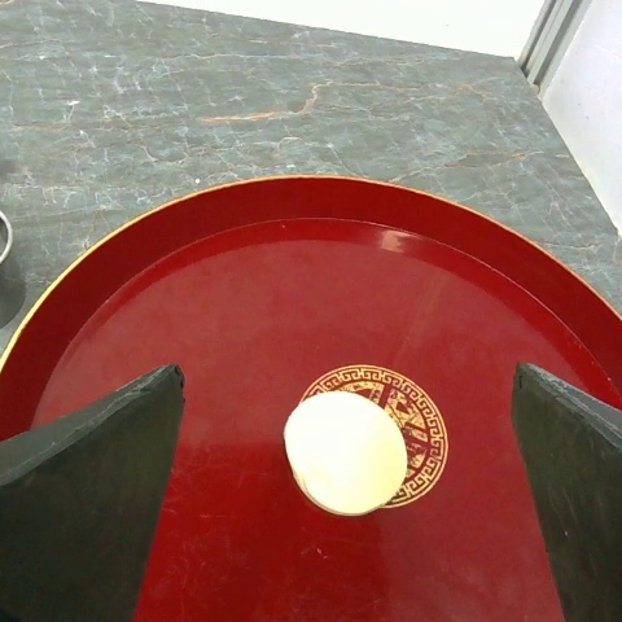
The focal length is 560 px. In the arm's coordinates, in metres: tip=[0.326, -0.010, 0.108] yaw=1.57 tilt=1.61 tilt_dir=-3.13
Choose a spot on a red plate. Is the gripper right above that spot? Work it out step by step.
Red plate: pixel (302, 285)
Spot straight below the gripper: (297, 516)
Error right in the picture ≈ -0.006 m
Error up in the picture ≈ 0.122 m
Picture right, in the arm's axes = (cos(yaw), sin(yaw)) = (cos(1.57), sin(1.57)) = (0.001, 1.000)
Picture up, in the arm's axes = (-sin(yaw), cos(yaw)) = (-1.000, 0.001)
Move = error right × picture right + error up × picture up = -0.006 × (0.001, 1.000) + 0.122 × (-1.000, 0.001) = (-0.122, -0.006) m
Goal = tip + move = (0.326, -0.010) + (-0.122, -0.006) = (0.204, -0.016) m
Distance to move = √((-0.122)² + (-0.006)²) = 0.122 m
Lined up (within 0.02 m)? 0.122 ≥ 0.02, so no
